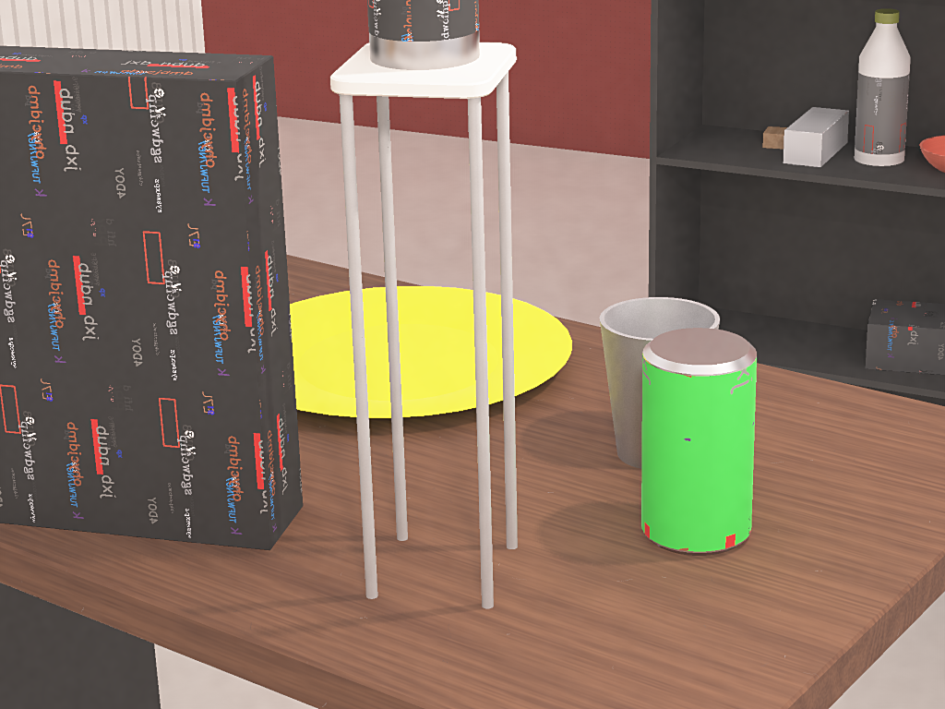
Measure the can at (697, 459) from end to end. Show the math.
True size ≈ 13.4 cm
Opposite edges: (697, 555), (699, 328)
Size in pixels = √((699 − 697)² + (555 − 328)²) = 227 px
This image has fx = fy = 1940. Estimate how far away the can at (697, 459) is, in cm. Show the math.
Distance = focal length × true size ÷ size in pixels = 1940 × 13.4 ÷ 227 = 114.5 cm
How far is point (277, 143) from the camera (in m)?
1.130
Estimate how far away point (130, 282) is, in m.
1.124
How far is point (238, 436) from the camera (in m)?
1.145
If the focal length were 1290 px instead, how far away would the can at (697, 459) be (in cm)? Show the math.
Distance = focal length × true size ÷ size in pixels = 1290 × 13.4 ÷ 227 = 76.1 cm
